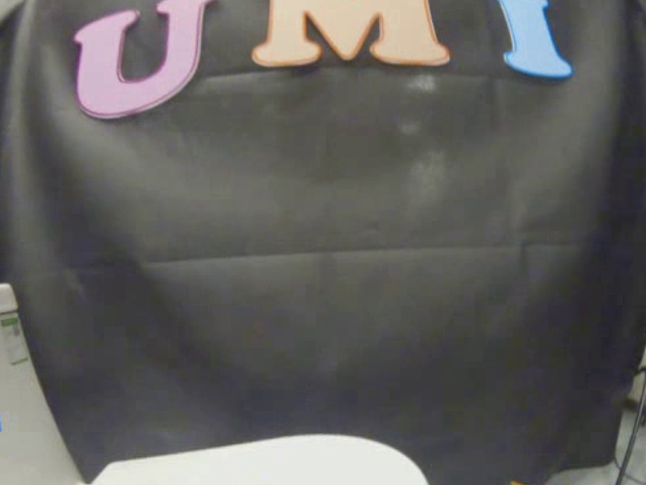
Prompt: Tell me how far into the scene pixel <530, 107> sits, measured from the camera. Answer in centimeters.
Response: Its depth is about 71.8 centimeters.

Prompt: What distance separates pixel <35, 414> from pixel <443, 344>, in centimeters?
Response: Close to 62.2 centimeters.

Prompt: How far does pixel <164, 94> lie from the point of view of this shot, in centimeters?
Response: Approximately 73.9 centimeters.

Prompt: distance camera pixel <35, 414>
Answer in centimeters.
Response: The depth is 40.2 centimeters.

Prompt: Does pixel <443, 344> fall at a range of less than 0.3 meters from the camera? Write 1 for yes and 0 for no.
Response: 0

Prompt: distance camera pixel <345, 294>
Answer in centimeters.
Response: Roughly 68.7 centimeters from the viewpoint.

